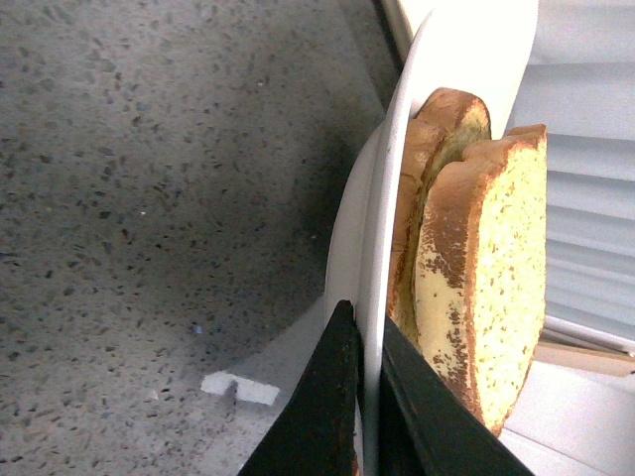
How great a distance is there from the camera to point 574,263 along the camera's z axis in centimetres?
82.0

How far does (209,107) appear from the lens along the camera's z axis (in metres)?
0.121

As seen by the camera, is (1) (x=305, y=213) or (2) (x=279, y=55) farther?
(1) (x=305, y=213)

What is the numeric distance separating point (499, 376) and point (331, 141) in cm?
11.6

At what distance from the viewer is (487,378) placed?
0.435 ft

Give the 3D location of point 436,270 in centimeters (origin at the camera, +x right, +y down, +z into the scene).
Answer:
(3.6, 0.8, 12.1)

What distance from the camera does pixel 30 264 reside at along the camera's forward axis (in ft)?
0.293

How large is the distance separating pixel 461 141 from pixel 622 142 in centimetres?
53.6

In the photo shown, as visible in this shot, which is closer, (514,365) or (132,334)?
(132,334)

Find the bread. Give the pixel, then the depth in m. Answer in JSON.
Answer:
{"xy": [485, 258], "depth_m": 0.123}

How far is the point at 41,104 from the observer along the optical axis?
84mm

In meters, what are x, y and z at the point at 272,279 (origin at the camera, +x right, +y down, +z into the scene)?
(-0.019, 0.015, 0.164)

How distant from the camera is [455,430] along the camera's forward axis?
0.204ft

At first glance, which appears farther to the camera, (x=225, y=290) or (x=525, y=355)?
(x=525, y=355)

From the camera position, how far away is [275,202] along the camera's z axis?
154 mm

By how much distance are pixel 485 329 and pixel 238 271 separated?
0.287 ft

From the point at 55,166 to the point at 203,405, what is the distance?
0.100m

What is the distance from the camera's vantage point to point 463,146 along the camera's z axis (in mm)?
154
